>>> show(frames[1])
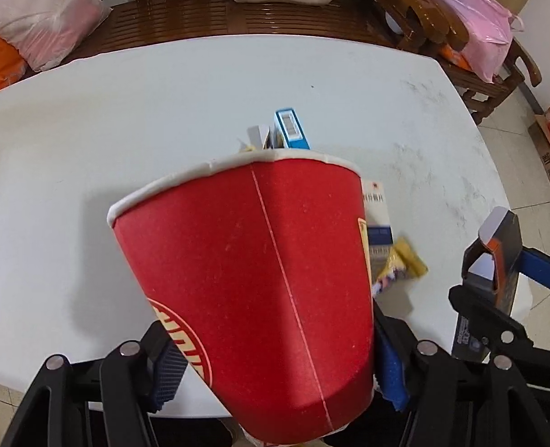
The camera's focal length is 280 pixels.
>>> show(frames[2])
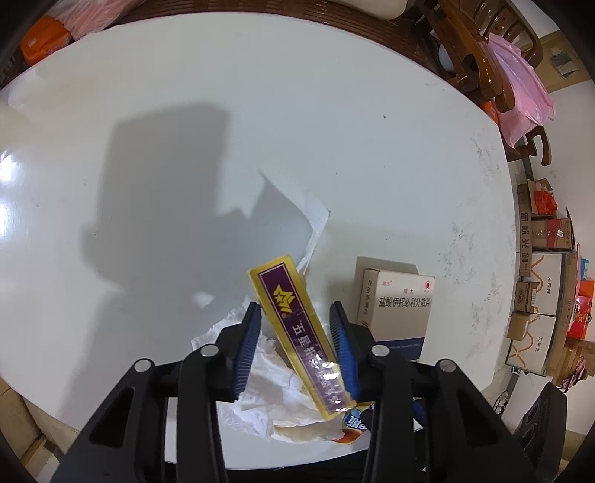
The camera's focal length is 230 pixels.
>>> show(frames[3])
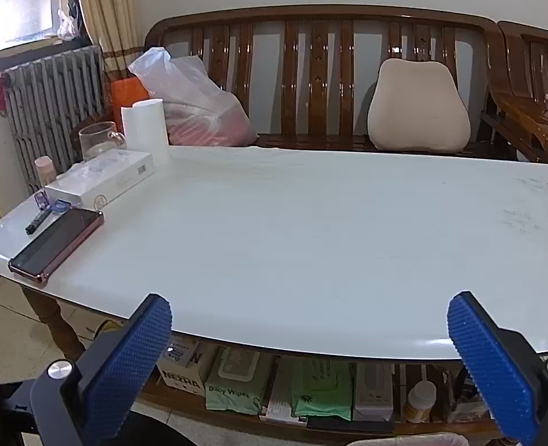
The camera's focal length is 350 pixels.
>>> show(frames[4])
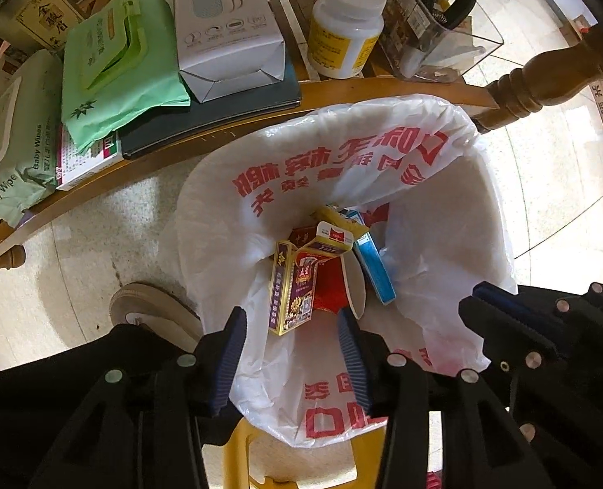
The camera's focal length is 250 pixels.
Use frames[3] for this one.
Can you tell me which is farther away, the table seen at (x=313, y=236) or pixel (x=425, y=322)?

the table seen at (x=313, y=236)

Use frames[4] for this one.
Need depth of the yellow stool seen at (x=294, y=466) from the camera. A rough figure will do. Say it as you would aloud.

sixteen inches

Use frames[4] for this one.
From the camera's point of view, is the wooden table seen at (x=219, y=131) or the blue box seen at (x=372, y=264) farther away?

the blue box

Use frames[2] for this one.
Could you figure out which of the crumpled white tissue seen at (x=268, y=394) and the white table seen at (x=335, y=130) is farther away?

the white table

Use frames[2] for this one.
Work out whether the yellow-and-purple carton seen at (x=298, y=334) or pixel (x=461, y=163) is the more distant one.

pixel (x=461, y=163)

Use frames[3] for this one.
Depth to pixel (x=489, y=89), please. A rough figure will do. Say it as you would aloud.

forty-six inches

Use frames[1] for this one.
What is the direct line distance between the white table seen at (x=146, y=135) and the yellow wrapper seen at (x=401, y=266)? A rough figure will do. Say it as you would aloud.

eleven inches

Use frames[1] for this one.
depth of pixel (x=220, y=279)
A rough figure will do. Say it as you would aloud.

three inches

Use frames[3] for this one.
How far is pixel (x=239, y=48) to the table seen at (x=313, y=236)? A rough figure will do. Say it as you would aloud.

fifty-two inches

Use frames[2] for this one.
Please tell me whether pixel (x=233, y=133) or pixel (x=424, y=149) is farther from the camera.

pixel (x=424, y=149)

